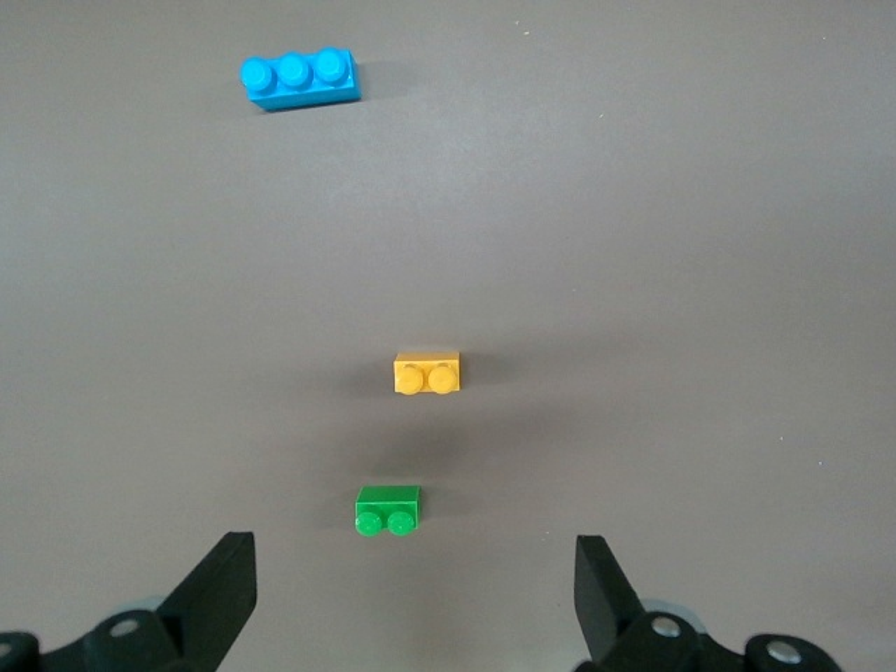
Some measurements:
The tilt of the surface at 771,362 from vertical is 90 degrees.
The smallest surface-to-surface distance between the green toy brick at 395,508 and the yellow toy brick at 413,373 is 11.6 cm.
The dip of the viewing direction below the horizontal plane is 80 degrees.
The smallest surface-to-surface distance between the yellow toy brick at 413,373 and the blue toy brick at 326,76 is 23.7 cm.
